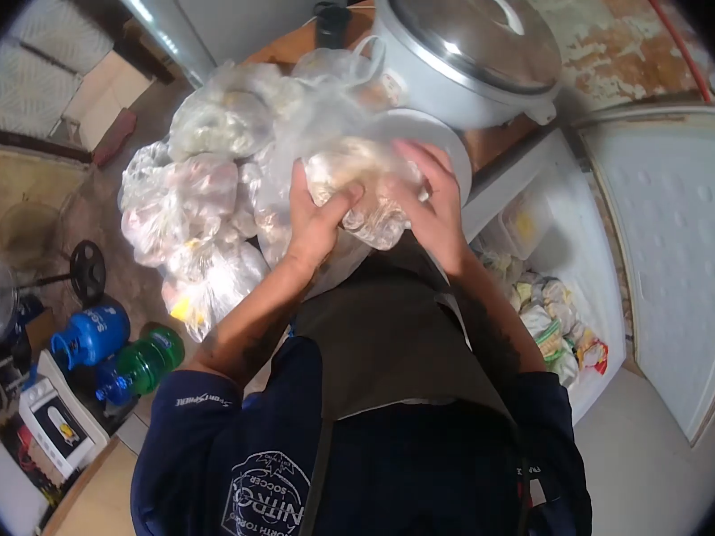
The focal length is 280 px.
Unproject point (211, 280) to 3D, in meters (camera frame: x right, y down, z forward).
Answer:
(-0.288, 0.023, 0.495)

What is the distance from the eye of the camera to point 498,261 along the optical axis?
1.07m

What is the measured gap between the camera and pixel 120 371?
3.145ft

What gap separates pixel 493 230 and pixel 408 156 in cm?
60.9

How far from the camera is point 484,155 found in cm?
65.5

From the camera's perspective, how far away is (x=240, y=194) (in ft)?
1.72

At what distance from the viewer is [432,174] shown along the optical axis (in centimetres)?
31.2

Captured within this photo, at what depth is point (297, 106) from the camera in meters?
0.48

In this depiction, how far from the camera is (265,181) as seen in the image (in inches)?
20.31

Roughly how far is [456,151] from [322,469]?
23.90 inches

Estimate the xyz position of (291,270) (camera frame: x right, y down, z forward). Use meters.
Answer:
(-0.080, 0.003, 0.326)

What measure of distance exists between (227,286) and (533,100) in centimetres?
73.1

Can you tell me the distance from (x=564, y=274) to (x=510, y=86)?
3.219ft

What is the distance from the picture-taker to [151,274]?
4.301ft

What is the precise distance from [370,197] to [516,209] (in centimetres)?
68.2

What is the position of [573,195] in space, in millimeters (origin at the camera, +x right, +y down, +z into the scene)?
(733, -255, 703)

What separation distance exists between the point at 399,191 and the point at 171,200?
14.37 inches

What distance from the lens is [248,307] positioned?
329mm
